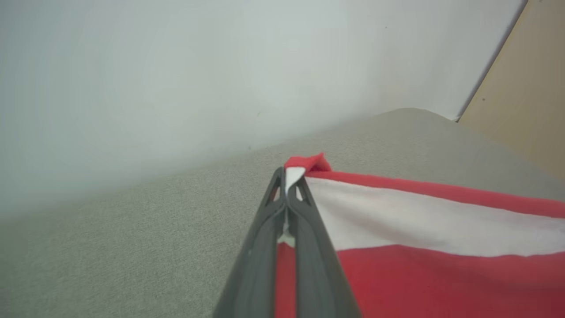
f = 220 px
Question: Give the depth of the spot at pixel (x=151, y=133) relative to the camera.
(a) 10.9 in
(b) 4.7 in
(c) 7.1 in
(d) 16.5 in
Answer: d

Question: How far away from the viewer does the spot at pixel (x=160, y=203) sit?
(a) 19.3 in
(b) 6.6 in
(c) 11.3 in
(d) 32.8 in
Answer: c

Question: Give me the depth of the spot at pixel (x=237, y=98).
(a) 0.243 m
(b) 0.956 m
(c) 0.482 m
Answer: c

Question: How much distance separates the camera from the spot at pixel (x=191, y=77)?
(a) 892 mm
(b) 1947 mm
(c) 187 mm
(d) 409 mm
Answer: d

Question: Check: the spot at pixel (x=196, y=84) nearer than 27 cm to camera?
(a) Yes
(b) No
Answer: b

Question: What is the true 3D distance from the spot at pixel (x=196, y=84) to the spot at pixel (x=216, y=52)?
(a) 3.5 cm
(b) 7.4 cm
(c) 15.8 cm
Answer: b

